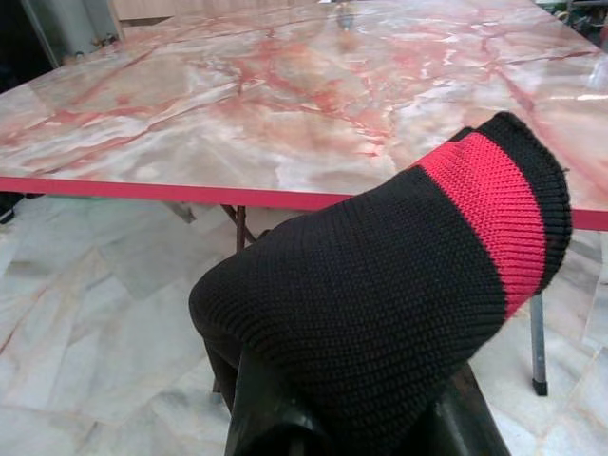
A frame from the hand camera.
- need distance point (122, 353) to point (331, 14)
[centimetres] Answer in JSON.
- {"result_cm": 104.2}
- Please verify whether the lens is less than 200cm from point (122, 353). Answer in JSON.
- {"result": true}
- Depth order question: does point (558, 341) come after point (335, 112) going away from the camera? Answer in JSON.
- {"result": true}
